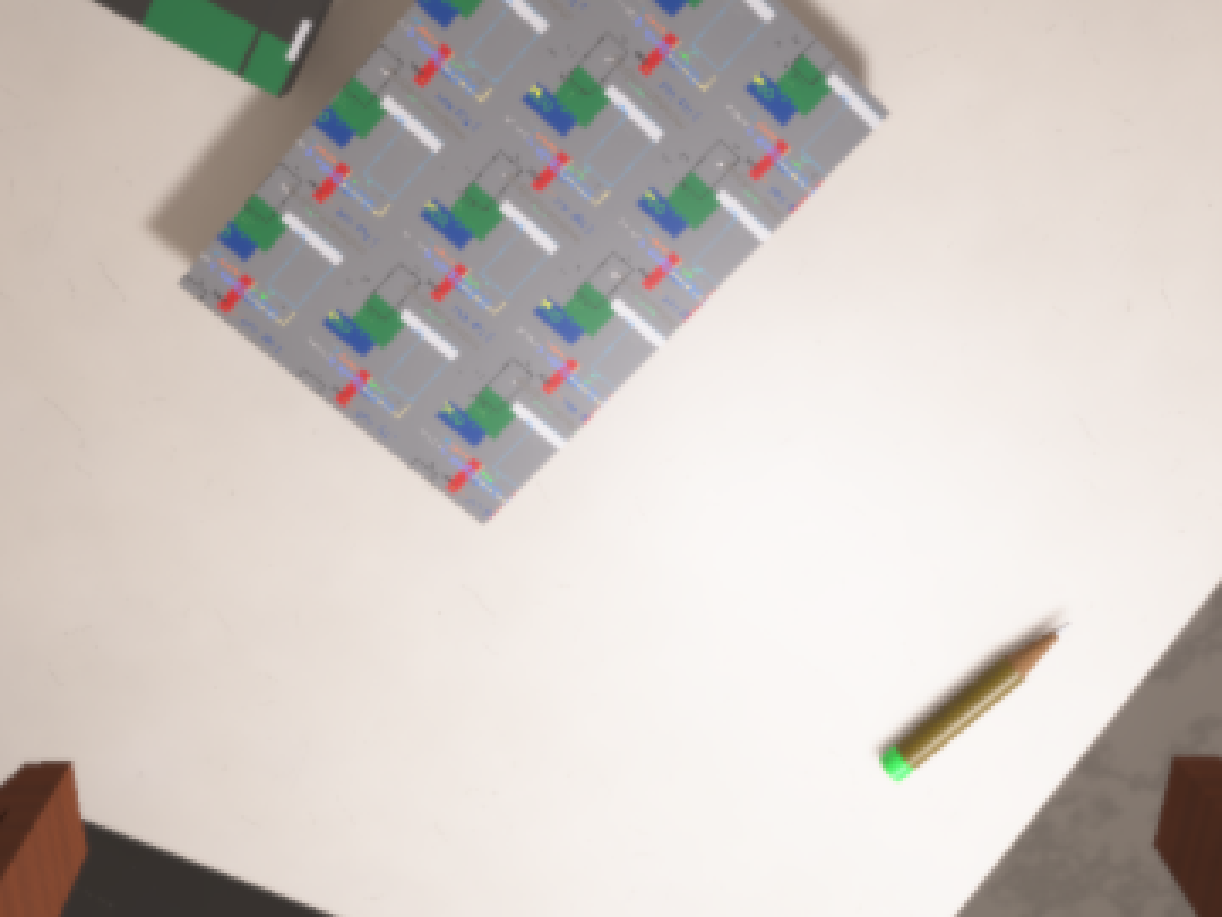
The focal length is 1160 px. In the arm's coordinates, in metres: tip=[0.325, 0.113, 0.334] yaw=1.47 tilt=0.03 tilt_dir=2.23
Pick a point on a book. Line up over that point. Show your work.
Book: at (534, 174)
Where the gripper would land: (541, 192)
Gap right in the image: about -0.002 m
Gap up in the image: about 0.006 m
Image right, in the arm's axes = (cos(yaw), sin(yaw)) = (cos(1.47), sin(1.47)) = (0.101, 0.995)
Image up, in the arm's axes = (-sin(yaw), cos(yaw)) = (-0.995, 0.101)
Move = gap right * image right + gap up * image up = -0.002 * (0.101, 0.995) + 0.006 * (-0.995, 0.101) = (-0.006, -0.001) m
New position = tip + move = (0.325, 0.113) + (-0.006, -0.001) = (0.319, 0.112) m
Distance to move = sqrt((-0.006)^2 + (-0.001)^2) = 0.006 m
Already lined up (within 0.02 m)? 0.006 < 0.02, so yes
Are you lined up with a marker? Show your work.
Marker: at (965, 708)
Where the gripper would land: (541, 192)
Gap right in the image: about 0.177 m
Gap up in the image: about -0.219 m
Image right, in the arm's axes = (cos(yaw), sin(yaw)) = (cos(1.47), sin(1.47)) = (0.101, 0.995)
Image up, in the arm's axes = (-sin(yaw), cos(yaw)) = (-0.995, 0.101)
Move = gap right * image right + gap up * image up = 0.177 * (0.101, 0.995) + (-0.219) * (-0.995, 0.101) = (0.236, 0.154) m
New position = tip + move = (0.325, 0.113) + (0.236, 0.154) = (0.561, 0.267) m
Distance to move = sqrt(0.236^2 + 0.154^2) = 0.282 m
Lined up (within 0.02 m)? 0.282 >= 0.02, so no
